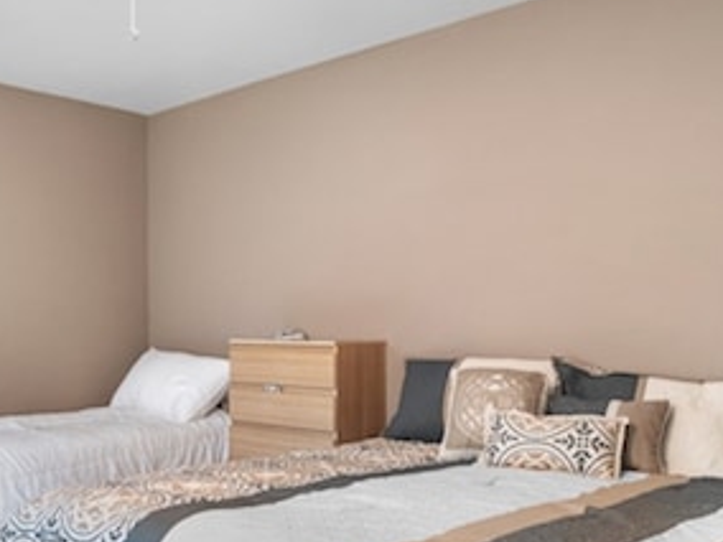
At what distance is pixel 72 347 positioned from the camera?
14.5 ft

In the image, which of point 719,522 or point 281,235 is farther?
point 281,235

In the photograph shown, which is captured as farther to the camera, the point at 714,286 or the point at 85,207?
the point at 85,207

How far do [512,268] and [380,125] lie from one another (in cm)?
94

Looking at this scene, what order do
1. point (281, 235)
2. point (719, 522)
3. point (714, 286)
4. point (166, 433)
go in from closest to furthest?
point (719, 522), point (714, 286), point (166, 433), point (281, 235)

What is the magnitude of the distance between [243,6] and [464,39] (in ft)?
3.13

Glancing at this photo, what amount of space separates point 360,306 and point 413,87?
101 centimetres

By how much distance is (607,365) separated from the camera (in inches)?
128

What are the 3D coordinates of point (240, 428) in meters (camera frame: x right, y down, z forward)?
(-0.57, 0.74, 3.76)

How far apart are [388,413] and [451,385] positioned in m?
0.69

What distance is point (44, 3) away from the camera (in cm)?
320

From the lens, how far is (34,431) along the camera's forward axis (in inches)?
132

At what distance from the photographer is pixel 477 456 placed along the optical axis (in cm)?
295

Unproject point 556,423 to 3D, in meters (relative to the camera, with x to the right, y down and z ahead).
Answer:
(0.61, 0.50, 2.79)

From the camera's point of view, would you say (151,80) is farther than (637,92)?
Yes

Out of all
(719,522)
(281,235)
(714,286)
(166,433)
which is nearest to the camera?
(719,522)

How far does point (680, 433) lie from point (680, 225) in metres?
0.74

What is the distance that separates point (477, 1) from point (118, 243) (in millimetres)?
2408

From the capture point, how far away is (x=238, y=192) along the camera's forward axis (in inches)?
175

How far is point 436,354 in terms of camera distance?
3692 millimetres

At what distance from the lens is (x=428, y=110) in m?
3.77

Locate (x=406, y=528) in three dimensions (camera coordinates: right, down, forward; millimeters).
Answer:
(95, 596, 1917)

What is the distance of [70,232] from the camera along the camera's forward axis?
4442 mm
